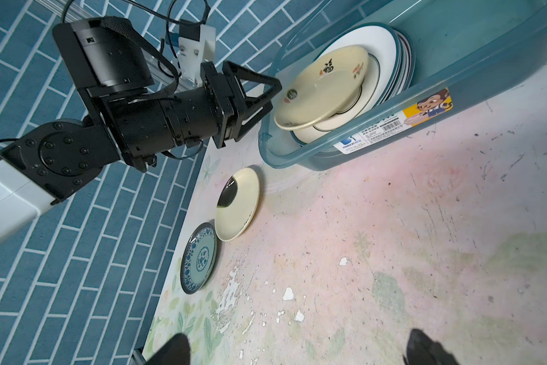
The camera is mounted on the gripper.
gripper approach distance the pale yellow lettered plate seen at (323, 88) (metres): 0.322
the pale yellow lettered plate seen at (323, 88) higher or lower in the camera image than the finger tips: higher
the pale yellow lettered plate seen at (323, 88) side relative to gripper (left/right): right
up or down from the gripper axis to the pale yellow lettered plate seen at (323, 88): up
